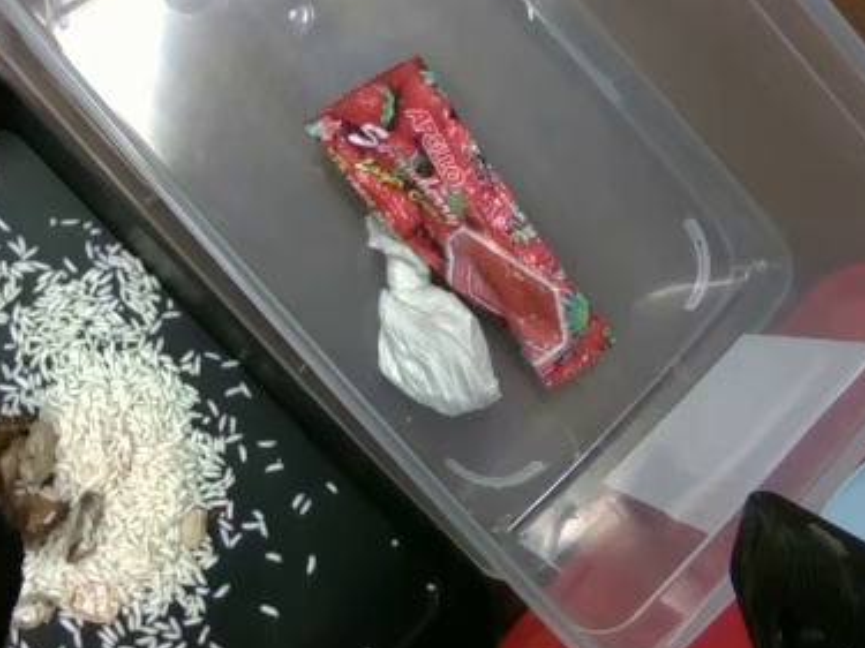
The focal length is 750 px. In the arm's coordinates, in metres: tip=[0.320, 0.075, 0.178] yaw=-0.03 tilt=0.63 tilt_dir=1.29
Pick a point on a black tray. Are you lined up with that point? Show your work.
Black tray: pixel (393, 600)
Spot straight below the gripper: (284, 432)
Gap right in the image ≈ 0.042 m
Gap up in the image ≈ -0.062 m
Image right, in the arm's axes = (cos(yaw), sin(yaw)) = (cos(-0.03), sin(-0.03)) = (1.000, -0.030)
Image up, in the arm's axes = (-sin(yaw), cos(yaw)) = (0.030, 1.000)
Move = gap right × image right + gap up × image up = 0.042 × (1.000, -0.030) + (-0.062) × (0.030, 1.000) = (0.040, -0.063) m
Target = tip + move = (0.320, 0.075) + (0.040, -0.063) = (0.360, 0.012) m
Length of the move = √(0.040² + (-0.063)²) = 0.075 m
Lined up (within 0.02 m)? 0.075 ≥ 0.02, so no
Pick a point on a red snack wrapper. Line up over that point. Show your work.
Red snack wrapper: pixel (393, 134)
Spot straight below the gripper: (284, 432)
Gap right in the image ≈ 0.037 m
Gap up in the image ≈ 0.109 m
Image right, in the arm's axes = (cos(yaw), sin(yaw)) = (cos(-0.03), sin(-0.03)) = (1.000, -0.030)
Image up, in the arm's axes = (-sin(yaw), cos(yaw)) = (0.030, 1.000)
Move = gap right × image right + gap up × image up = 0.037 × (1.000, -0.030) + 0.109 × (0.030, 1.000) = (0.040, 0.108) m
Target = tip + move = (0.320, 0.075) + (0.040, 0.108) = (0.360, 0.183) m
Length of the move = √(0.040² + 0.108²) = 0.115 m
Lined up to begin with (within 0.02 m)? 0.115 ≥ 0.02, so no
